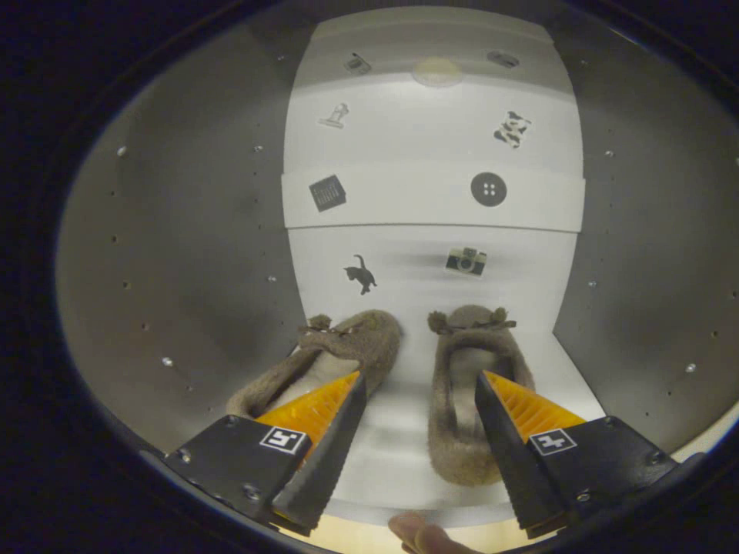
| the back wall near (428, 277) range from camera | 279 mm |
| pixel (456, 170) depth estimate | 226 mm |
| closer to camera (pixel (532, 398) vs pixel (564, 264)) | pixel (532, 398) |
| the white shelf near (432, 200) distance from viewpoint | 244 mm |
